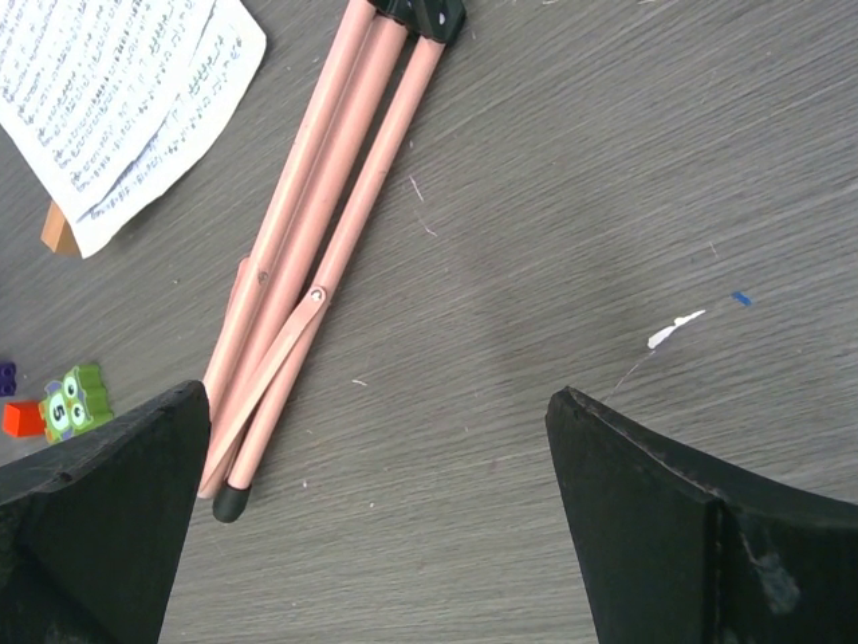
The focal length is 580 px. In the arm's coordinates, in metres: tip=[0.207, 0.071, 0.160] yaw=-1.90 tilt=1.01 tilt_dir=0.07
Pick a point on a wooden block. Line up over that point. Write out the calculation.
Wooden block: pixel (58, 238)
Going straight down, the gripper lands at: (549, 372)
Error right in the picture ~ -0.382 m
Error up in the picture ~ 0.098 m
Picture right, in the arm's axes = (cos(yaw), sin(yaw)) = (cos(-1.90), sin(-1.90)) = (-0.323, -0.946)
Picture up, in the arm's axes = (-sin(yaw), cos(yaw)) = (0.946, -0.323)
Move = error right * picture right + error up * picture up = -0.382 * (-0.323, -0.946) + 0.098 * (0.946, -0.323) = (0.216, 0.330) m
New position = tip + move = (0.207, 0.071) + (0.216, 0.330) = (0.423, 0.401) m
Length of the move = sqrt(0.216**2 + 0.330**2) = 0.394 m
Lined up already (within 0.02 m)? 0.394 >= 0.02, so no
